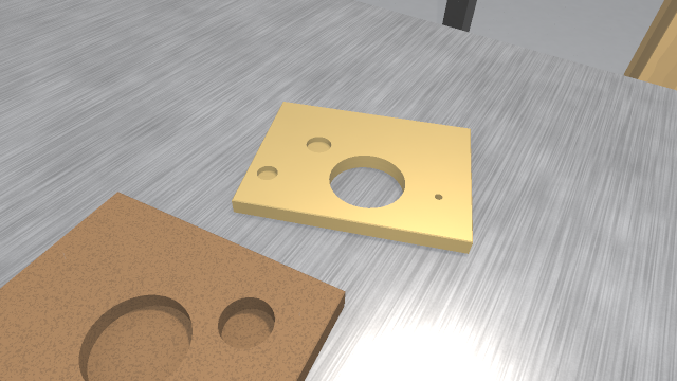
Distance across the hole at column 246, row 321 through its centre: 22 mm
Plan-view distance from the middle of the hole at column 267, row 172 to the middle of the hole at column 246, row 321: 90 mm
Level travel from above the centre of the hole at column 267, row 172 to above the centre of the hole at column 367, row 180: 54 mm
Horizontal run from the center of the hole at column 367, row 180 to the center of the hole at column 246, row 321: 101 mm
